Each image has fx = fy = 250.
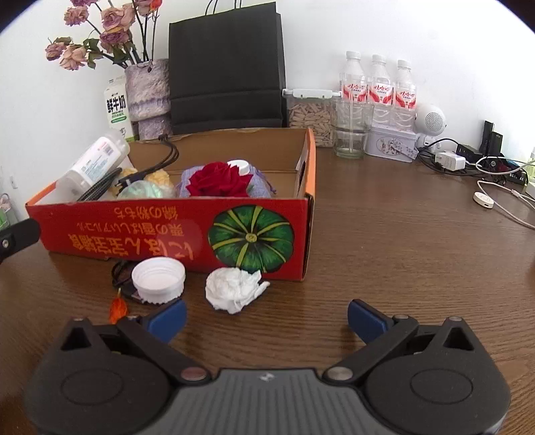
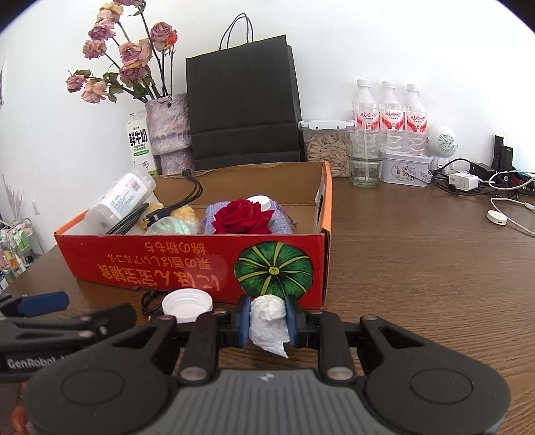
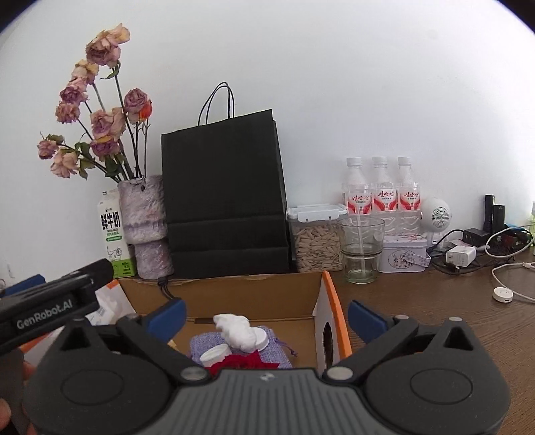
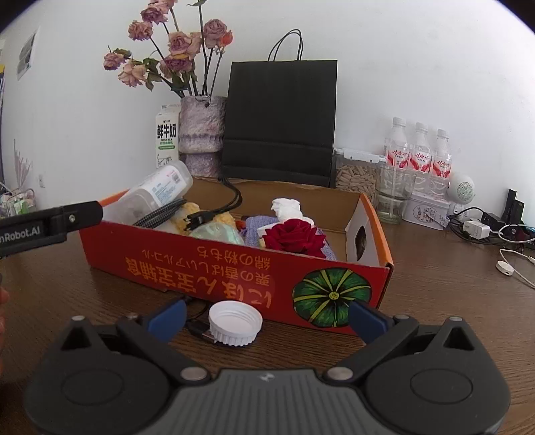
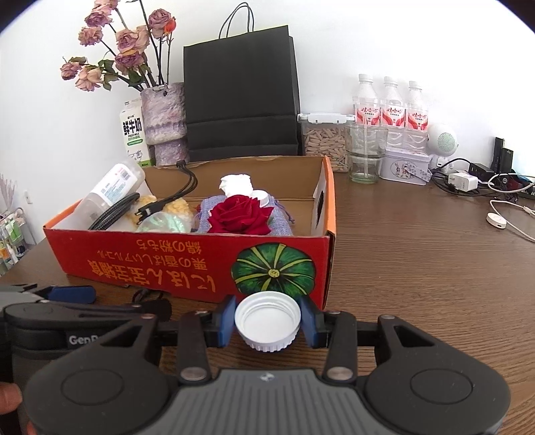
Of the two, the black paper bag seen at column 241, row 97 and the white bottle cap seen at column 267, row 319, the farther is the black paper bag.
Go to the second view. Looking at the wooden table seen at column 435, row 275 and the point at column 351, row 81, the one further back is the point at column 351, row 81.
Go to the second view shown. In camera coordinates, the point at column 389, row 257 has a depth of 24.4 centimetres.
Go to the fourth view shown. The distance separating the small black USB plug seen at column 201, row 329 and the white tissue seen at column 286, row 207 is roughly 15.4 centimetres.
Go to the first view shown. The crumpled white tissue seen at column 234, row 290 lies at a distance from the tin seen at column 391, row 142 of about 43.7 centimetres.
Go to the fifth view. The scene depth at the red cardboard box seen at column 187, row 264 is 17.9 centimetres.
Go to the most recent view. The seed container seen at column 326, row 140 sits 46.9 centimetres from the camera.
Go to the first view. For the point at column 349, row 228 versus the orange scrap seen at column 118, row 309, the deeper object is the point at column 349, row 228.
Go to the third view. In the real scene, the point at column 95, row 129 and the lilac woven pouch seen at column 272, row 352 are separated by 49.4 centimetres, point to point.
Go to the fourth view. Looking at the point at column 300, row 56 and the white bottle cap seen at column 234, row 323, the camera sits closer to the white bottle cap seen at column 234, row 323.
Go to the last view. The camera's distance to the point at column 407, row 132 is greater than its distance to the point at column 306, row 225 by 15.4 centimetres.
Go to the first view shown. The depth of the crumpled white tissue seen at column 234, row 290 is 15.8 centimetres.
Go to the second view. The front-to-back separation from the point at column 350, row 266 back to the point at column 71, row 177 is 59.3 centimetres.
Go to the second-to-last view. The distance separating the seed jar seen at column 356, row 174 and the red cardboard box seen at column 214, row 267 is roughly 41.5 centimetres.
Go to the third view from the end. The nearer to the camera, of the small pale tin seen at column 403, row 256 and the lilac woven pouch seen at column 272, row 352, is the lilac woven pouch.
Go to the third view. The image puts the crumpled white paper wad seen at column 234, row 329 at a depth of 21.0 centimetres.
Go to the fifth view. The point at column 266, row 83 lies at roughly 42.7 centimetres from the camera.
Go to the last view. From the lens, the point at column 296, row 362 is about 15.0 centimetres away.
